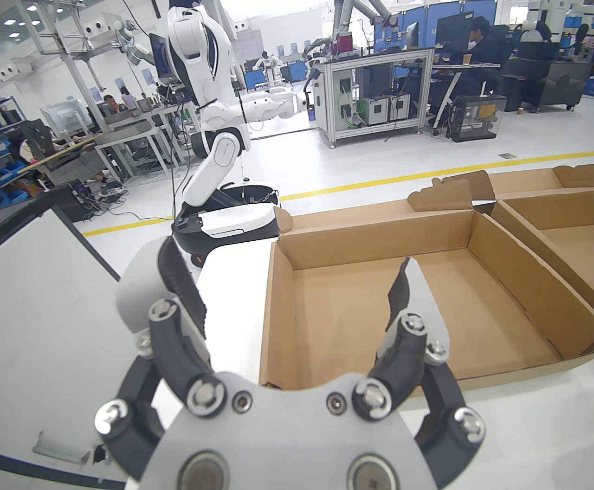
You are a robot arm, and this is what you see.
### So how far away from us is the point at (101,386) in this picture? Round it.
about 0.4 m

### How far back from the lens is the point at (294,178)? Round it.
about 2.5 m

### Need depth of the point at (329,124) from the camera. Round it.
about 2.8 m

